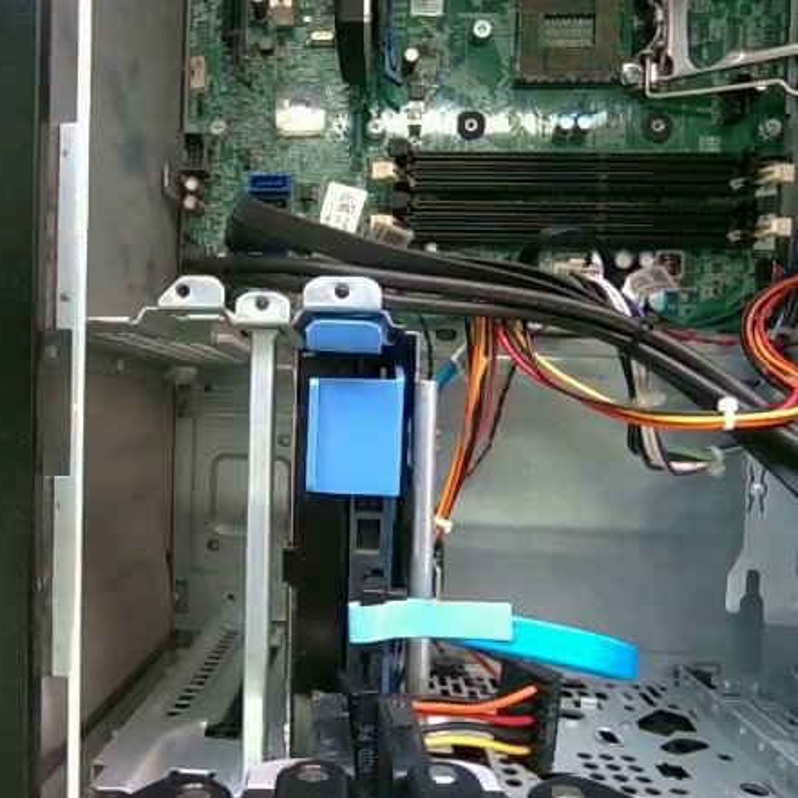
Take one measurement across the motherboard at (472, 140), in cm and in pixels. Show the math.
Real span: about 23.3 cm
Endpoints: (186, 109), (756, 171)
Apparent span = sqrt((756 - 186)^2 + (171 - 109)^2) = 573 px
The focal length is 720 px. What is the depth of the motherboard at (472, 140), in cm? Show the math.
Depth = focal length * real span / apparent span = 720 * 23.3 / 573 = 29.3 cm
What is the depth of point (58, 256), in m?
0.156
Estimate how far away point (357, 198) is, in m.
0.231
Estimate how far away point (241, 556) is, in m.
0.322
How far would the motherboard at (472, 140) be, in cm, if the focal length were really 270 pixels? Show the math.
Depth = focal length * real span / apparent span = 270 * 23.3 / 573 = 11.0 cm
